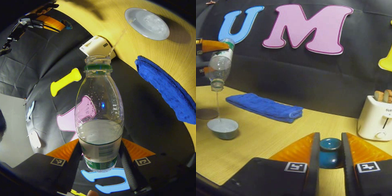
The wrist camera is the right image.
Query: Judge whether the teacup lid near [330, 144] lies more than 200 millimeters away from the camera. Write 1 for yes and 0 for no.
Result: 0
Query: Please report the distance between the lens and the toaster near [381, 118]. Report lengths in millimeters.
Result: The camera is 279 millimeters from the toaster near [381, 118].
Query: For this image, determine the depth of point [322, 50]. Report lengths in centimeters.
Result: 49.7 centimeters, roughly.
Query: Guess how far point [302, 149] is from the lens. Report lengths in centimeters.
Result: It's roughly 10.9 centimeters from the lens.
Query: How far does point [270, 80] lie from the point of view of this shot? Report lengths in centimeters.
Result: I'd say 64.3 centimeters.
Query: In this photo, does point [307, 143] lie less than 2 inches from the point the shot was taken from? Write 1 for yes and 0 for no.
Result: 0
